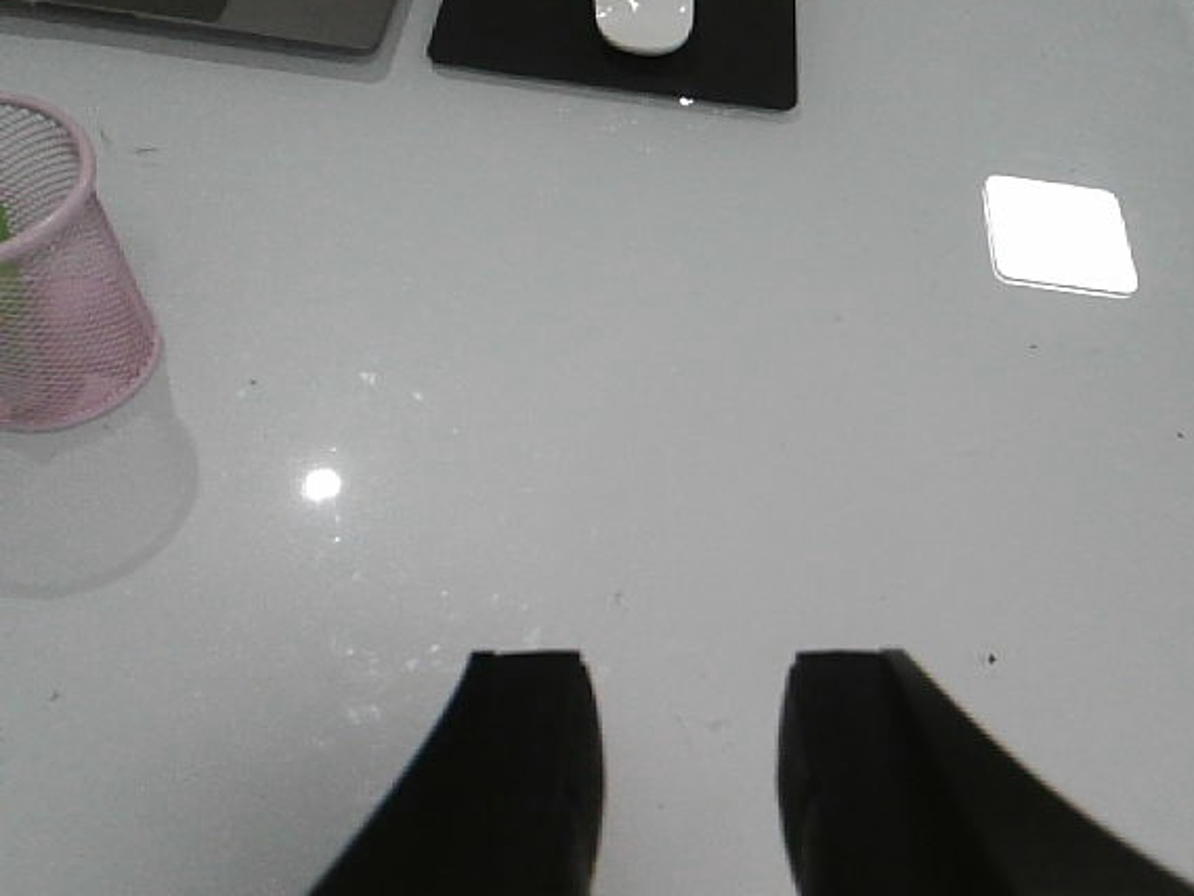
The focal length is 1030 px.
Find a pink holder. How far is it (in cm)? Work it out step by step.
Pixel: (76, 324)
Opposite edges: (80, 129), (80, 420)
Size in the image = 420 - 129 = 291 px
Real size ≈ 11.5 cm
Distance from the camera = focal length * real size / size in the image = 1030 * 11.5 / 291 = 40.7 cm
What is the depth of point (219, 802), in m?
0.349
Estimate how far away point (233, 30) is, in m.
0.556
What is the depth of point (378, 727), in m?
0.368
